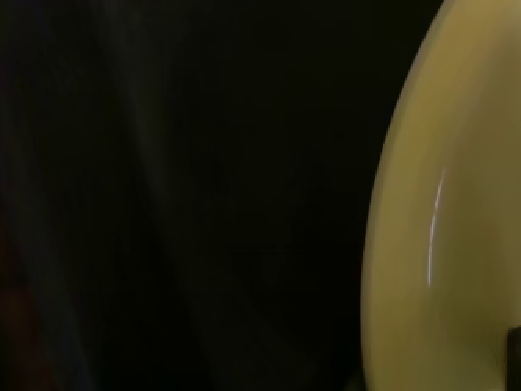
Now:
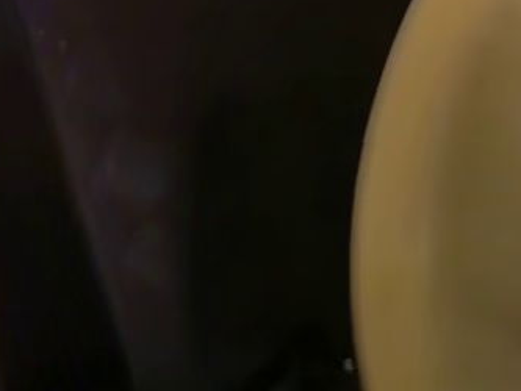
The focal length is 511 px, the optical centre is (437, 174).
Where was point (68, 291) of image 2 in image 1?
[143, 267]
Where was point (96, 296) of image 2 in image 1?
[171, 272]
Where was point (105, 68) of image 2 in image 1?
[183, 39]
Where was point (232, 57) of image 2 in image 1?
[312, 30]
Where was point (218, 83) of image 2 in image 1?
[298, 57]
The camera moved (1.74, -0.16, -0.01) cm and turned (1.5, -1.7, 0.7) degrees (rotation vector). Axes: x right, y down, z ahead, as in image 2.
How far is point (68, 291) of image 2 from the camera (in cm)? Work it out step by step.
Match in image 1: (143, 267)
Lens distortion: too large to triangulate
Depth by eye ≈ 9.1 cm
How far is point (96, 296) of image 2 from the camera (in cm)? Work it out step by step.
Match in image 1: (171, 272)
Lens distortion: small
Corrected for the turn = (171, 272) rotated by (-1.5, 1.7, -0.7) degrees = (190, 288)
Shift in x = 190 - 96 = 94 px
Pixels from centre = 190 - 437 = -247 px
Depth = (focal length · move right - pixels from centre · move ahead) / shift = (511 · 1.74 - (-247) · (-0.01)) / 94 = (889.14 - 2.47) / 94 = 886.67 / 94 = 9.4 cm
